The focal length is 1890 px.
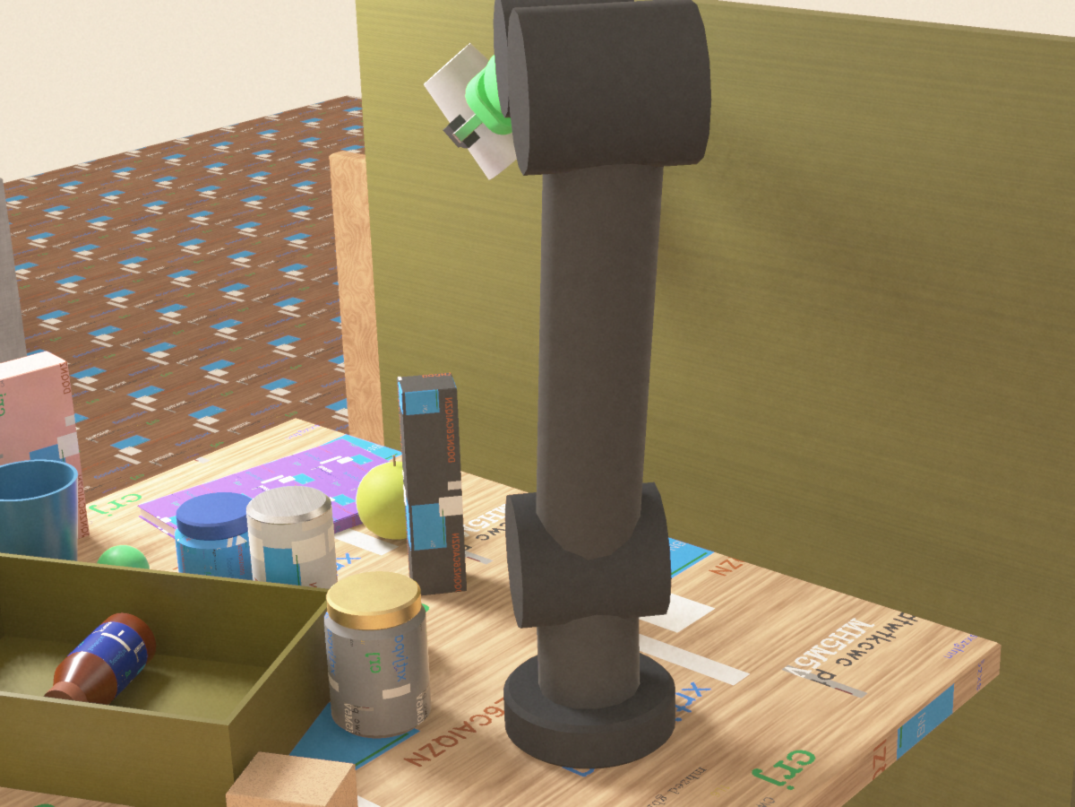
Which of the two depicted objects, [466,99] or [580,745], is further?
[466,99]

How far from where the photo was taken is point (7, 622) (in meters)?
1.526

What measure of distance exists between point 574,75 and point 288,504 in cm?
53.7

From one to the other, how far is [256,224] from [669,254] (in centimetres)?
440.0

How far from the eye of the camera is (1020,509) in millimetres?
1586

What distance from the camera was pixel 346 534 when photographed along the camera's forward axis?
1.696 m

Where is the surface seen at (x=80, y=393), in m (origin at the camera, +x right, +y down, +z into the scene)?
(-1.122, -0.025, 4.648)

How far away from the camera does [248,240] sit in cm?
584.3

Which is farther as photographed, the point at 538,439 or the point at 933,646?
the point at 933,646

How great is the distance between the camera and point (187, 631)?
4.849 ft

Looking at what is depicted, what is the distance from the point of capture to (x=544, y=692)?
1352 millimetres

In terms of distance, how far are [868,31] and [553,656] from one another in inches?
23.09

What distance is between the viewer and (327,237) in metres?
5.853

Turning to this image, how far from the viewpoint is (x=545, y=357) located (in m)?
1.199

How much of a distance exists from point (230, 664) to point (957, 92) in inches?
28.73

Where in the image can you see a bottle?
(105,661)

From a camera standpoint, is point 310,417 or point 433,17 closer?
point 433,17

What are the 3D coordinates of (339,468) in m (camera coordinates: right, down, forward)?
(-0.189, 0.062, 1.807)

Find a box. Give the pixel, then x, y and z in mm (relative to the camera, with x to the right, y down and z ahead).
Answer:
[433,482], at (-85, 65, 1545)
